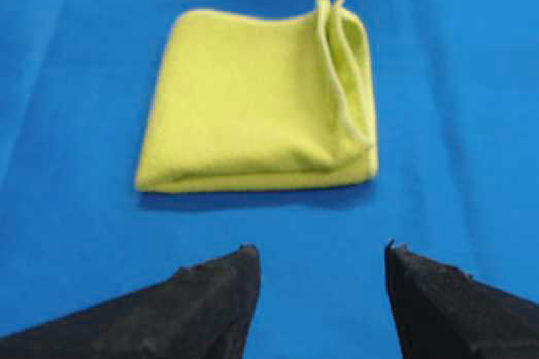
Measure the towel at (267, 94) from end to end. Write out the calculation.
Actual size: about 13.8 cm
Edge pixels: (152, 101), (372, 89)
Apparent size = sqrt((372 - 152)^2 + (101 - 89)^2) = 220 px
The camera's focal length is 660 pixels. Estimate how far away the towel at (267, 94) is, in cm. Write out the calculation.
Distance from the camera = focal length * actual size / apparent size = 660 * 13.8 / 220 = 41.4 cm
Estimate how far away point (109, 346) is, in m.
0.09
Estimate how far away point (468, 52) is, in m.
0.46
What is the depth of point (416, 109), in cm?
42.9
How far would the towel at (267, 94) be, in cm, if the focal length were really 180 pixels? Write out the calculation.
Distance from the camera = focal length * actual size / apparent size = 180 * 13.8 / 220 = 11.3 cm
